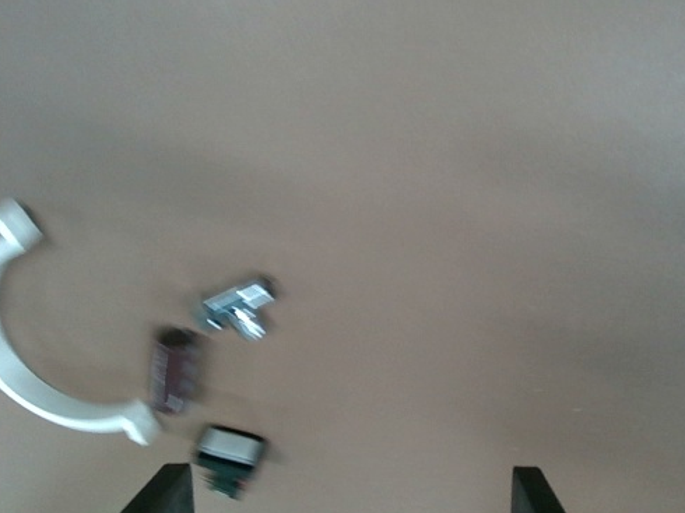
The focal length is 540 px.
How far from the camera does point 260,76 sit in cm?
34.7

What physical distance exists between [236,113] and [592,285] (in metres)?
0.263

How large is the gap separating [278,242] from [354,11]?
154 millimetres

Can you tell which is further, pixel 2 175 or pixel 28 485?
pixel 28 485

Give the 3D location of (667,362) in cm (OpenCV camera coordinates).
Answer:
(23.7, 7.7, 37.2)

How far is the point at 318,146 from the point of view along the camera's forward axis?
0.356 metres

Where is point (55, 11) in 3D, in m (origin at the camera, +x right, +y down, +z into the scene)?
(-0.174, -0.148, 0.353)

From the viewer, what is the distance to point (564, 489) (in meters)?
0.422

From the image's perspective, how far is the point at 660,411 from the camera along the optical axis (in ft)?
1.266

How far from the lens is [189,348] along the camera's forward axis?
403 mm

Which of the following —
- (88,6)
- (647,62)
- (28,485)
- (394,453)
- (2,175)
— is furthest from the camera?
(28,485)

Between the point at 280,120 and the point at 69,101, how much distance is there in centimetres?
13.9

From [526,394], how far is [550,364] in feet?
0.103

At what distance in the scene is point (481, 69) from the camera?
12.83 inches

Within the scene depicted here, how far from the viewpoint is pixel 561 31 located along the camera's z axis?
312 mm

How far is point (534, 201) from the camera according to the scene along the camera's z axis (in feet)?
1.141

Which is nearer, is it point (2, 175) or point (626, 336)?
point (626, 336)

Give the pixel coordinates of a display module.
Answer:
(229, 457)
